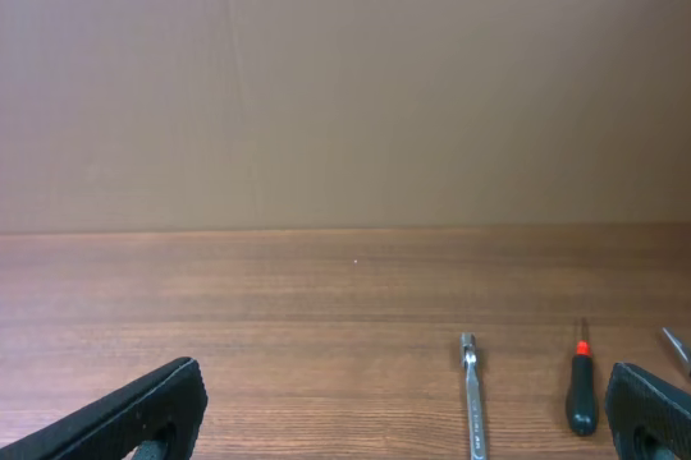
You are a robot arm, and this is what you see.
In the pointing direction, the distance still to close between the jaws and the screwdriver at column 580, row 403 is 0.15 m.
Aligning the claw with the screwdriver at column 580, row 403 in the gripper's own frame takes 0.13 m right and 0.17 m down.
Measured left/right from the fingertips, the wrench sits 0.06 m right.
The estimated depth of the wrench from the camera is 0.37 m.
